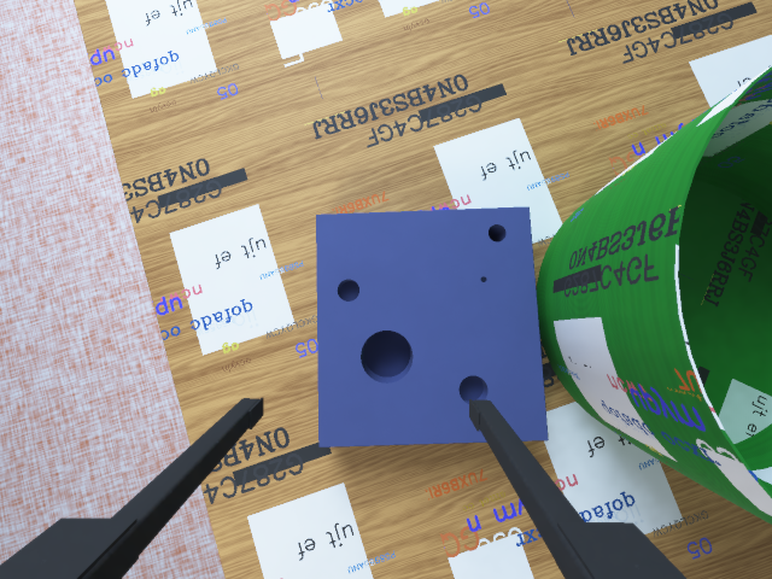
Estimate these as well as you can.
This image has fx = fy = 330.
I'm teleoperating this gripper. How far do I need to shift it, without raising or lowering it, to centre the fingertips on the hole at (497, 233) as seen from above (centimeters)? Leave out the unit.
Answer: 14.5
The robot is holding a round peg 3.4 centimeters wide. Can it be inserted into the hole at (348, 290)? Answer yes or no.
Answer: No
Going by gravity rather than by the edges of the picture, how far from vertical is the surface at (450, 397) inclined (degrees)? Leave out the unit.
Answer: 90
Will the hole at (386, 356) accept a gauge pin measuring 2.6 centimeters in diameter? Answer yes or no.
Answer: Yes
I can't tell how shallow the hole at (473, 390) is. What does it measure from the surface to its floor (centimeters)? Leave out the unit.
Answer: 1.2
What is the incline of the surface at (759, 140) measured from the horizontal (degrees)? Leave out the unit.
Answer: 86
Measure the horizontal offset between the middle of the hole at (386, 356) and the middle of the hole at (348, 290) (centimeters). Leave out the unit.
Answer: 5.7
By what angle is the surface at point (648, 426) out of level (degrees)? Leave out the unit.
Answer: 87
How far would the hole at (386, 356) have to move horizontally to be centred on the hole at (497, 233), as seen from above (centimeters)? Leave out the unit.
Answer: 12.4
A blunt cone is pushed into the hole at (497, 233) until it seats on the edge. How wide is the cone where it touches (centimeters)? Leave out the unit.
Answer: 1.3
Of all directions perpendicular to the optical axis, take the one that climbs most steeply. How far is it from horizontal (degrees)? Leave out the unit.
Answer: 6
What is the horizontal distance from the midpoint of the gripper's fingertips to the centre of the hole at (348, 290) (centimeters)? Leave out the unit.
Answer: 7.0
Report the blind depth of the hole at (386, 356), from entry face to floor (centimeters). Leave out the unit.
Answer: 2.7
